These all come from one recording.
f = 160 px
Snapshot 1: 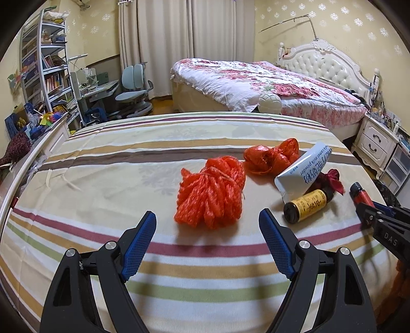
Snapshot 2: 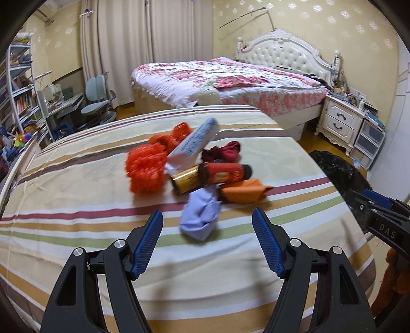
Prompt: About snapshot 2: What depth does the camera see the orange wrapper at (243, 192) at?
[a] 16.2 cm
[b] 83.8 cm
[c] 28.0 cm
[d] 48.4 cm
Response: a

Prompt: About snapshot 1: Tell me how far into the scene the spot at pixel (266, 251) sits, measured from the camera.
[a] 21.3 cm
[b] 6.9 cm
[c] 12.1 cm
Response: c

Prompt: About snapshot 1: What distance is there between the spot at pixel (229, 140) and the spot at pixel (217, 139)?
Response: 2.1 cm.

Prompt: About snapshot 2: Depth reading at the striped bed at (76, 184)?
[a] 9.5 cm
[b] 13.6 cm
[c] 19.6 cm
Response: c

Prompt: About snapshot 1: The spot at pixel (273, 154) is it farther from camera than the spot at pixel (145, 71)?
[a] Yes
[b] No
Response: b

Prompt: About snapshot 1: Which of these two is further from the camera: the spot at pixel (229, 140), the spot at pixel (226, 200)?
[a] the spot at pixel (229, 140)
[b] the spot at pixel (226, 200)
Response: a

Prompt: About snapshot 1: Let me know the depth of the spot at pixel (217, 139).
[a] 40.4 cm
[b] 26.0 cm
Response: b

